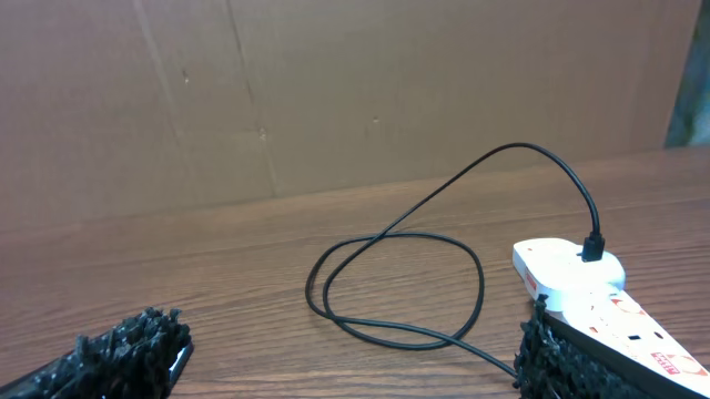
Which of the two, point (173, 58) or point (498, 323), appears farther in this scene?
point (173, 58)

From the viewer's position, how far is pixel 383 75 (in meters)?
0.563

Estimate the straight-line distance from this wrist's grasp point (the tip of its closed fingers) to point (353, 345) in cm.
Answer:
24.7

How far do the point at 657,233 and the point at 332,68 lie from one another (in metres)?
0.472

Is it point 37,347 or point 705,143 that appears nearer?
point 37,347

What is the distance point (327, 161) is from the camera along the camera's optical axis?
62.3 centimetres

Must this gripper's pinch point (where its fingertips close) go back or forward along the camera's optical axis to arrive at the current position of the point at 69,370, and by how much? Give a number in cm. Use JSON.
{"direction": "back", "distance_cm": 3.4}

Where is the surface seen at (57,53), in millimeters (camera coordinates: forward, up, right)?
(565, 229, -467)

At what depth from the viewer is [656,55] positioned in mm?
535

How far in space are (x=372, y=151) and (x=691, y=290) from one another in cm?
43.0

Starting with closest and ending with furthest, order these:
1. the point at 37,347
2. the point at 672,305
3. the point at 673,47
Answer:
the point at 672,305, the point at 37,347, the point at 673,47

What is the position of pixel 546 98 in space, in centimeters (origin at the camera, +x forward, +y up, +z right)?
(56.6, 15.8, 30.8)

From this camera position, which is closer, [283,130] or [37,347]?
[37,347]

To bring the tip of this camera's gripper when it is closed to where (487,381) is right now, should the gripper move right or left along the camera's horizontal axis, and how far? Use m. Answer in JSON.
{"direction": "right", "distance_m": 0.103}

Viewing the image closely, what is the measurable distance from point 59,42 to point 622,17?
33.54 inches

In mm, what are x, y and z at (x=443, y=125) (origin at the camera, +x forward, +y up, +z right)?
(590, 118, 150)

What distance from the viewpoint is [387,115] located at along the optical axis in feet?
1.929

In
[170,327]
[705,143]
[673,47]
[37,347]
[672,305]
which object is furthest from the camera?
[705,143]

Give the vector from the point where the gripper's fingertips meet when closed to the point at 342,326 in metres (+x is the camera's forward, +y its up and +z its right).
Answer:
(0.246, -0.087, -0.009)

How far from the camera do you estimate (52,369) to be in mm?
61

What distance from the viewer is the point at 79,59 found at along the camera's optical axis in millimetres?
568

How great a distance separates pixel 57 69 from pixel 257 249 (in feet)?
1.482

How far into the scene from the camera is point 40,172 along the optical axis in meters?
0.650

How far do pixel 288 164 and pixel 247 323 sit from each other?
0.320 meters

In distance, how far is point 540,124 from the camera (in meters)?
0.584

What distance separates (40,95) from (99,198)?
193 mm

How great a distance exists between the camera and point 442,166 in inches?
24.35
